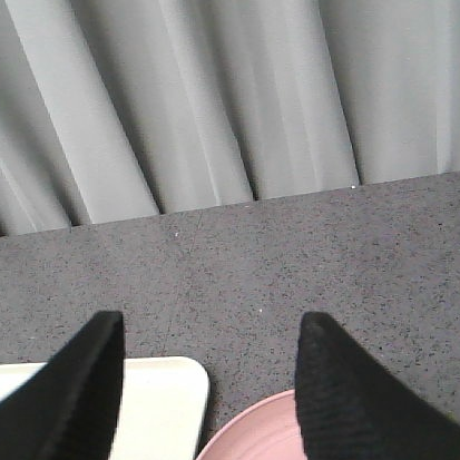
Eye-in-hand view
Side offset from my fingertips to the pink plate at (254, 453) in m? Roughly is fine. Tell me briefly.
Around 0.03m to the right.
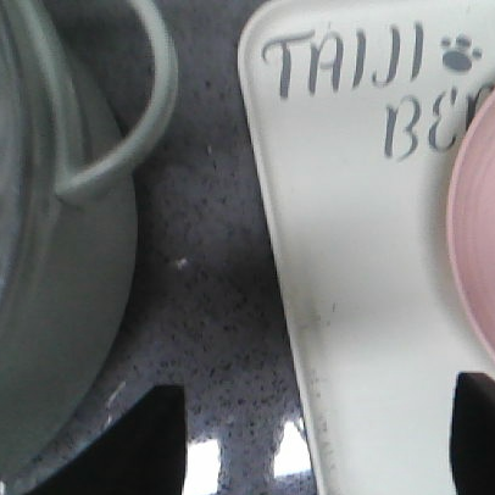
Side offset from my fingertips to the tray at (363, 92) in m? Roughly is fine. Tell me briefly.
Around 0.03m to the right.
